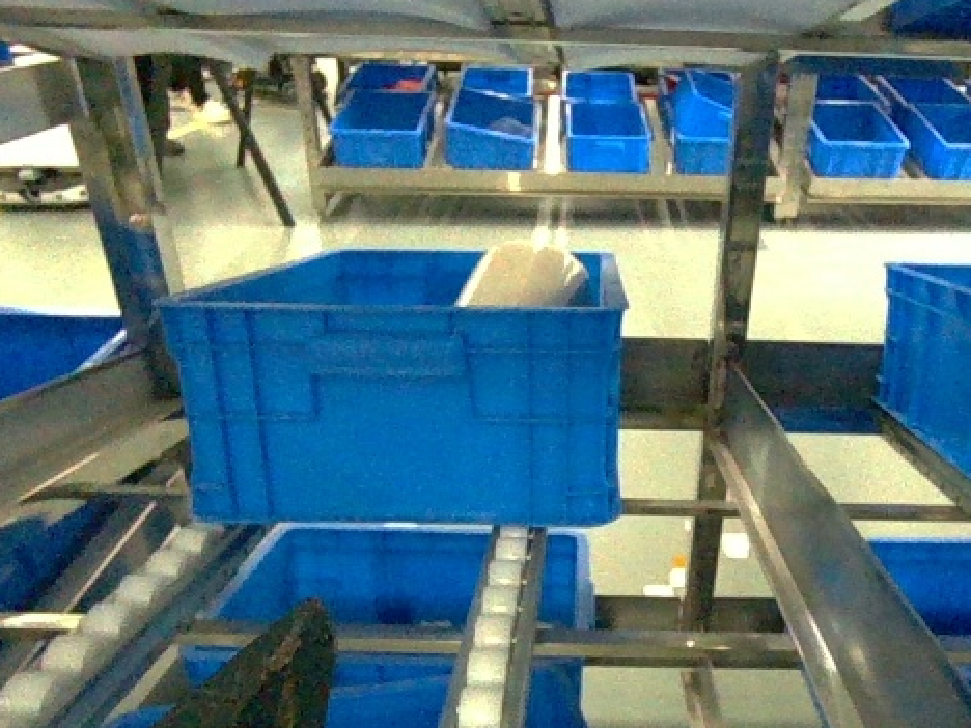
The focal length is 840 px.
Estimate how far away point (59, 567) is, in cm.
89.8
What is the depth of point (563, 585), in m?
1.07
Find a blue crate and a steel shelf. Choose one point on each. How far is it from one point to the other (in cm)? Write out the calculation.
Blue crate: pixel (397, 382), depth ≈ 57.4 cm
Steel shelf: pixel (737, 295), depth ≈ 93.0 cm
Gap in the image plane ≈ 31.1 cm
Depth gap = 93.0 − 57.4 = 35.6 cm
Total distance = √(gap in the image plane² + depth gap²) = √(31.1² + 35.6²) = 47.3 cm
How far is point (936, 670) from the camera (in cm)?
39.6
